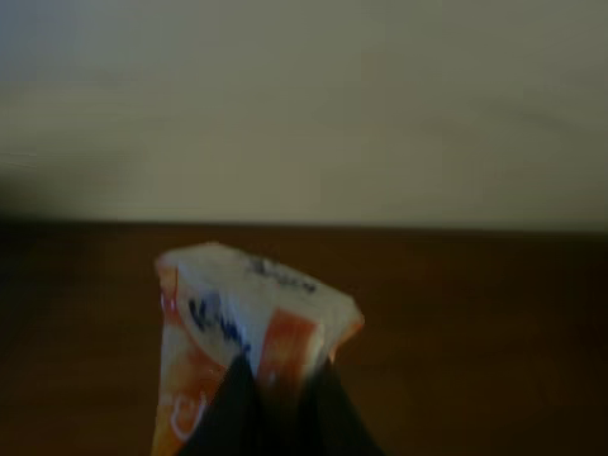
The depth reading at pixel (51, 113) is 19 cm.
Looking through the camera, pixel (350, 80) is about 21 cm away.
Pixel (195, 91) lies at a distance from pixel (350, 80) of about 8 cm.
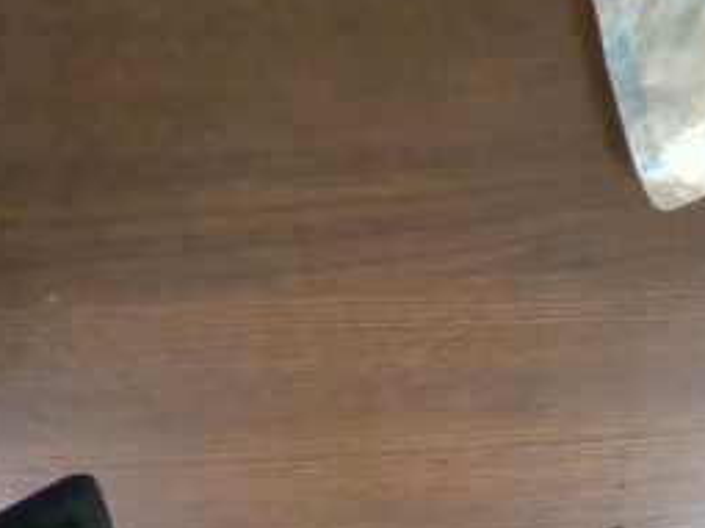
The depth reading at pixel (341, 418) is 32 cm.
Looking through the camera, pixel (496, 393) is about 31 cm away.
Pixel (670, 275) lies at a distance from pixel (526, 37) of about 10 cm.
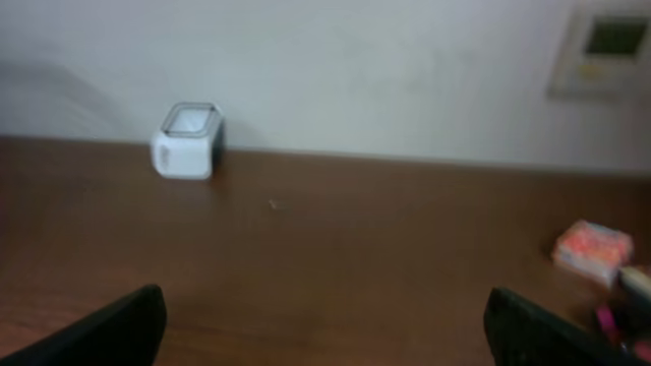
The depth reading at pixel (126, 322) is 8 cm.
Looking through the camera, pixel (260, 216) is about 44 cm away.
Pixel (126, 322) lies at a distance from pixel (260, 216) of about 37 cm.
